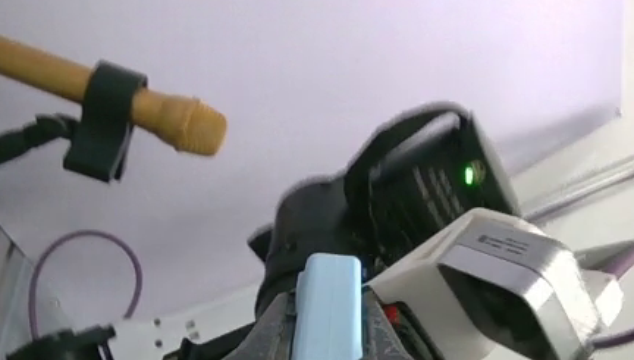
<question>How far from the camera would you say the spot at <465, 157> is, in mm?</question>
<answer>about 268 millimeters</answer>
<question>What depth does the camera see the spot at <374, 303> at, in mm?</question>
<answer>about 133 millimeters</answer>
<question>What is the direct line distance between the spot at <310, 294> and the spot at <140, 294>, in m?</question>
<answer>about 0.756 meters</answer>
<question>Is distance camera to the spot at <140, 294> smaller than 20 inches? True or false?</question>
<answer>false</answer>
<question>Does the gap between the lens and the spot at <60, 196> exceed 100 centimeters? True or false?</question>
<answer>false</answer>
